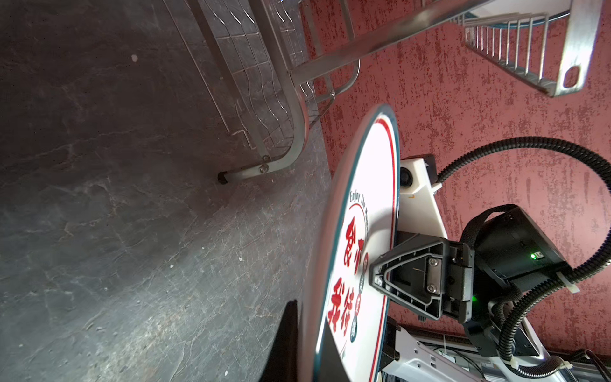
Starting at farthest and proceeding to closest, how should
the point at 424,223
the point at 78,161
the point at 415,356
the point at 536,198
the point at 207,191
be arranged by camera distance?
the point at 536,198 > the point at 415,356 > the point at 207,191 > the point at 424,223 > the point at 78,161

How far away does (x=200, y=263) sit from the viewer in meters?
0.253

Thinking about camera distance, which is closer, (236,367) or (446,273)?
(446,273)

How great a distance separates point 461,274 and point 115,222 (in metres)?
0.309

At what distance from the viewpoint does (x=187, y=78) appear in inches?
10.48

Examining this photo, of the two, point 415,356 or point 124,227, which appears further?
point 415,356

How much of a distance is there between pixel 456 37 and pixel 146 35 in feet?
2.000

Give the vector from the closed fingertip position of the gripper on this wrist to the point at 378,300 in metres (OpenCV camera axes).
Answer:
(0.070, 0.046, 0.104)

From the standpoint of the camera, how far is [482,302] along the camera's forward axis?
243mm

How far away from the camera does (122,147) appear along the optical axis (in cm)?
20.0

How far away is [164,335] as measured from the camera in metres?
0.212

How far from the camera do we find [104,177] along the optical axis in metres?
0.187

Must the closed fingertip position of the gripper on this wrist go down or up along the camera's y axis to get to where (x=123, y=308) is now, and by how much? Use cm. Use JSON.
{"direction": "down", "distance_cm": 4.7}

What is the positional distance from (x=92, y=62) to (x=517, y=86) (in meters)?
0.720

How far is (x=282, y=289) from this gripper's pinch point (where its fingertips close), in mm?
308

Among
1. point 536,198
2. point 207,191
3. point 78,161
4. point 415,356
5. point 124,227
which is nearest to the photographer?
point 78,161

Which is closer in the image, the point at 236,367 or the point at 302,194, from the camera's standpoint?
the point at 236,367

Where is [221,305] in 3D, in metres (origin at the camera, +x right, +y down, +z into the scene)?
(-0.103, 0.137, 0.271)

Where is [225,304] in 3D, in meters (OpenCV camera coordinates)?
(-0.100, 0.138, 0.276)

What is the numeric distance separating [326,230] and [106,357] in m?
0.231

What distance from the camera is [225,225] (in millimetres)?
290

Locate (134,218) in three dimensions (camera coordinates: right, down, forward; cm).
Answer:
(-15.9, 2.5, 20.2)

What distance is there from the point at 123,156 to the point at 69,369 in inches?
6.23

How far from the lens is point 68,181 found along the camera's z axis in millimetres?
167

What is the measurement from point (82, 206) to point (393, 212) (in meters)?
0.261

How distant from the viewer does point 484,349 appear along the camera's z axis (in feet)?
0.805

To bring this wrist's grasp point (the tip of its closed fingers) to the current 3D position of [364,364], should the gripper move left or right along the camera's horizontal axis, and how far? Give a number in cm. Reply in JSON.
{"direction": "right", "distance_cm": 4.7}
